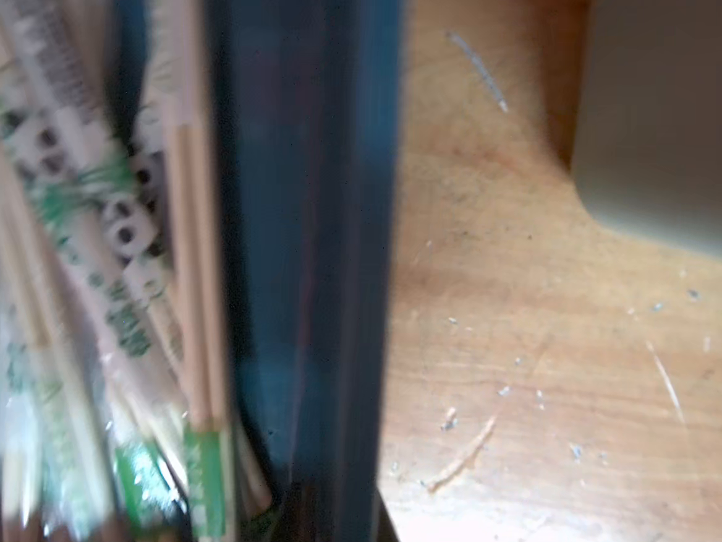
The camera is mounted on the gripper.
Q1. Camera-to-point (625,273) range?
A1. about 121 mm

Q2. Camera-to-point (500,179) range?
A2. about 117 mm

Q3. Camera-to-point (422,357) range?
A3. about 123 mm

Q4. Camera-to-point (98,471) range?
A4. about 97 mm

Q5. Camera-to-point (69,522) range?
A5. about 99 mm

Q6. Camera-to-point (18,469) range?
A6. about 99 mm

